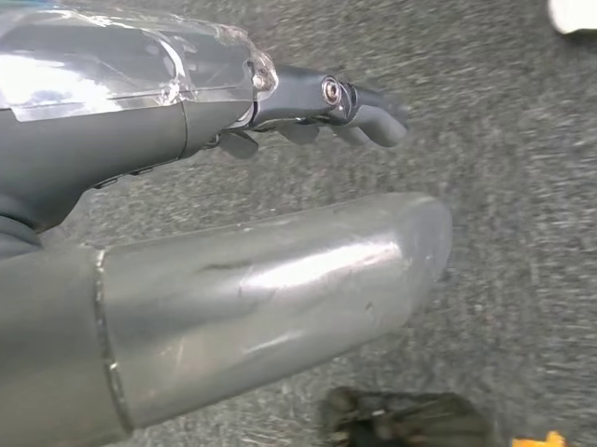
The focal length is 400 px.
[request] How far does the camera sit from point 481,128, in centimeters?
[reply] That's 43.0 centimeters.
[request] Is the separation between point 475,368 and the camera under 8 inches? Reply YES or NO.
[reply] NO.
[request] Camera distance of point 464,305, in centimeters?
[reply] The depth is 40.9 centimeters.
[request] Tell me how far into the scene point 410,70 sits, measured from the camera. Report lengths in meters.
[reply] Depth: 0.482 meters.
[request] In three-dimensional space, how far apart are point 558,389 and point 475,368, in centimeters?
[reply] About 7.2 centimeters.
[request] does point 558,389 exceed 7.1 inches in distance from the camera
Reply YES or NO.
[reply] YES.
